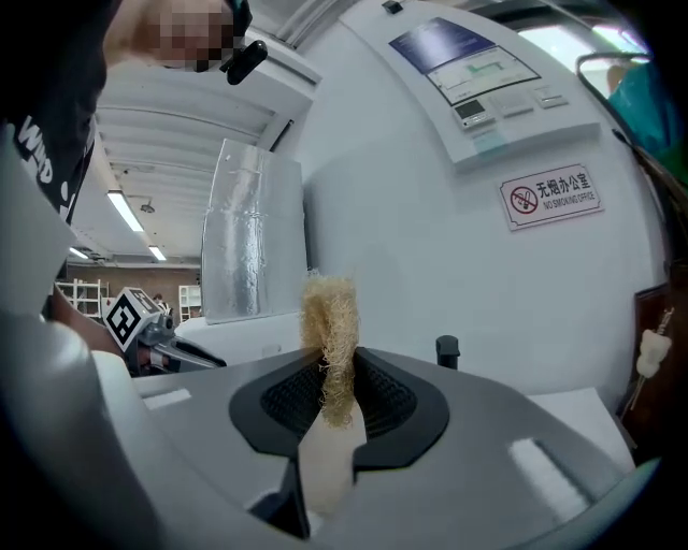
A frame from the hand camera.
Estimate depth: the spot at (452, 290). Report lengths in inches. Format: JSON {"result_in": 13.2}
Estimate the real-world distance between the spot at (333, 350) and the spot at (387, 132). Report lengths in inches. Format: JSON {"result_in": 25.6}
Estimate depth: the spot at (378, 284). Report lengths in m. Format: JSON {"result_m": 0.476}
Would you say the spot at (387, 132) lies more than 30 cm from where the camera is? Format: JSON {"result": true}
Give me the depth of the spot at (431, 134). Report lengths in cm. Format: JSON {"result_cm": 34.8}
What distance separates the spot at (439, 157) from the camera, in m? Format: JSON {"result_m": 0.345}
